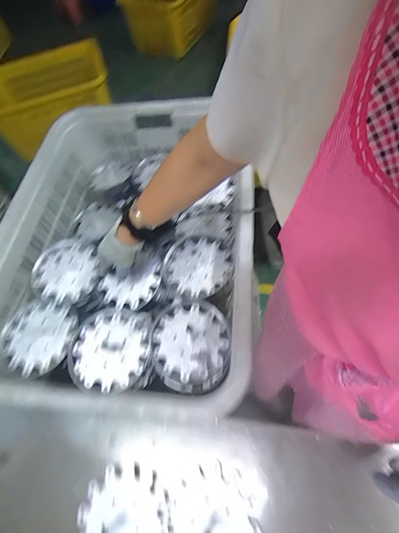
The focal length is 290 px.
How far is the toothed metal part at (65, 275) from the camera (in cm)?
70.9
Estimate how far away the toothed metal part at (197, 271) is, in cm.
65.5
